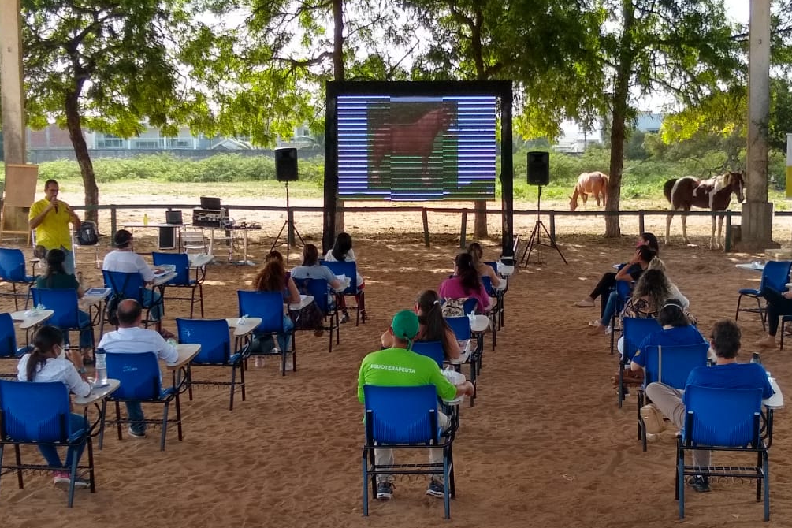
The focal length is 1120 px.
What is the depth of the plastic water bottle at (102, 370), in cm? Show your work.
Edge pixels: (101, 348), (101, 387)
Physical span ≈ 25.4 cm
Span in the image = 387 − 348 = 39 px
Distance = focal length × physical span / span in the image = 1120 × 25.4 / 39 = 729.4 cm
